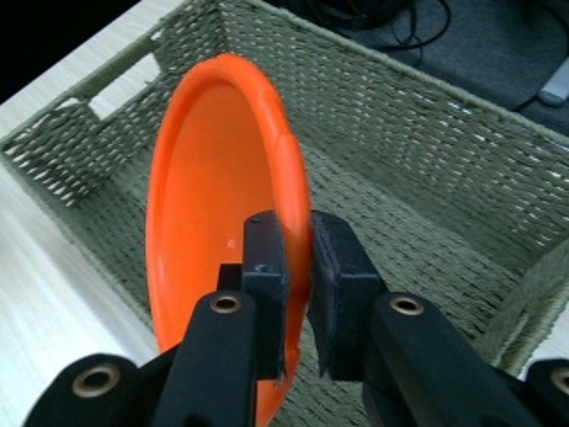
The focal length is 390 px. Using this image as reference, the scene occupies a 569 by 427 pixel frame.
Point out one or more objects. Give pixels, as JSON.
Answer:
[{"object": "plate", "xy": [216, 194]}]

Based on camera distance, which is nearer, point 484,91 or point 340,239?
point 340,239

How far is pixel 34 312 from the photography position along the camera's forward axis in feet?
1.18

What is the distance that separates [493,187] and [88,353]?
1.236 feet

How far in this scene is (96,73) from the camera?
33.1 centimetres

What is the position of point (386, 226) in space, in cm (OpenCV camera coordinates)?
(9.4, 1.2, 36.6)

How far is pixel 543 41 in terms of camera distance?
146.0 cm

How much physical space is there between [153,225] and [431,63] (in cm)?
150.7

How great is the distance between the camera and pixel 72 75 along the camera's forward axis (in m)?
0.51

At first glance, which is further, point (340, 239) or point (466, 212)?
point (466, 212)

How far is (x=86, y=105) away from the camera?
343mm

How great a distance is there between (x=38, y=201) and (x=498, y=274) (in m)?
0.37

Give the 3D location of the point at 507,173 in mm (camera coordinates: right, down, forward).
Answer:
(169, -31, 307)

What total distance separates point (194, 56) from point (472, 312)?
0.36m

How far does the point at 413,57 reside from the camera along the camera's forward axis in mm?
1507

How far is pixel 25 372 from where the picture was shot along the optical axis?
33.3cm

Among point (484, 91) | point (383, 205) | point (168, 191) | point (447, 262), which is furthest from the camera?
point (484, 91)

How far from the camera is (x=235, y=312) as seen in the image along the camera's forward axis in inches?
2.67
